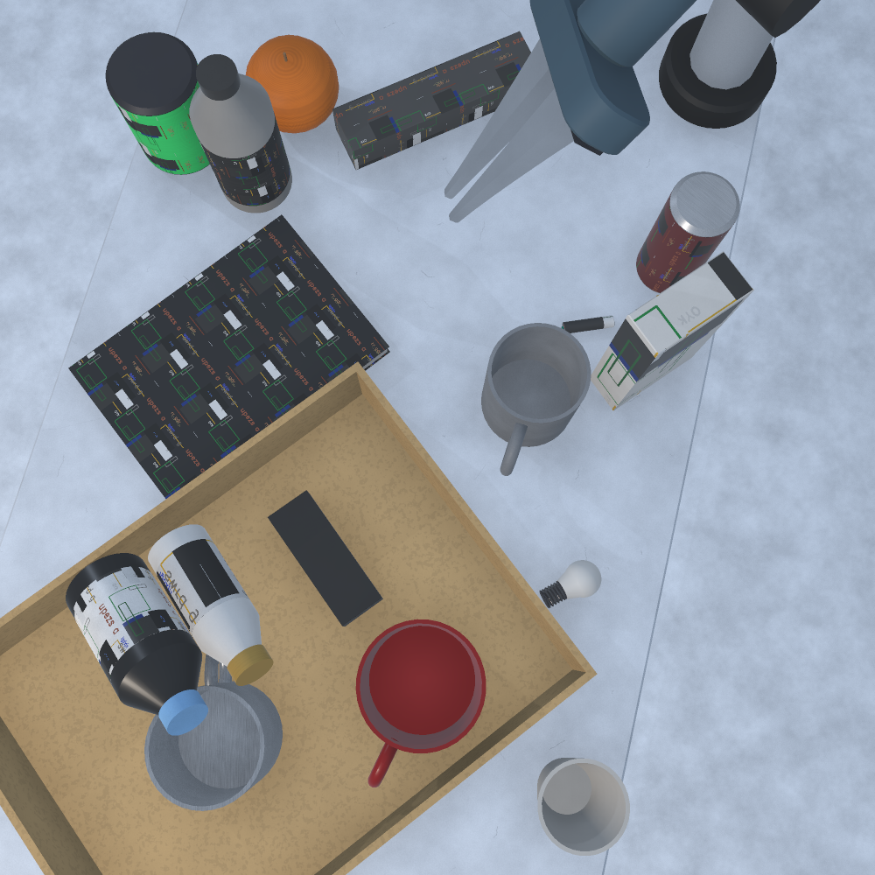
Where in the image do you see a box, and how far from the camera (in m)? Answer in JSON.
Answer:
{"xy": [430, 101], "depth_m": 0.867}

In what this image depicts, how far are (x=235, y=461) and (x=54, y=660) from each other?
0.224 meters

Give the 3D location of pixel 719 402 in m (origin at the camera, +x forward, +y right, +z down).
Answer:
(1.497, 0.426, -0.054)

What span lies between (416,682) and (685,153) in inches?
20.67

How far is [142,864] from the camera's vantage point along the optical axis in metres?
0.771

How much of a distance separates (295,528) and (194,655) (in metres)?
0.146

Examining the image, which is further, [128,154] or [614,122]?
[128,154]

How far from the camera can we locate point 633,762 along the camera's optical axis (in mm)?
1391

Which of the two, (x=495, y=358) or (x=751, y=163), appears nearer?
(x=495, y=358)

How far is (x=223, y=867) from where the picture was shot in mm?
771

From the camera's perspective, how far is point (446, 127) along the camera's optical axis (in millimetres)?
892

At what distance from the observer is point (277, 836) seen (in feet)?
2.545

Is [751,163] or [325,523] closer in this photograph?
[325,523]

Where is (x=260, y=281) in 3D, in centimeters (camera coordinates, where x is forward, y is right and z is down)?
(85.4, -15.3, -13.5)

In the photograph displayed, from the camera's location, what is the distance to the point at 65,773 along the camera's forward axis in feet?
2.572

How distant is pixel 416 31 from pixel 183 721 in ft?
2.106

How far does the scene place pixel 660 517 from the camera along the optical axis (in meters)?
0.832

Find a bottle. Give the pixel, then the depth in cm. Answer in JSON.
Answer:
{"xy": [139, 640], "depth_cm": 67.2}

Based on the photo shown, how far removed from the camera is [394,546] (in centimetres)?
82.2
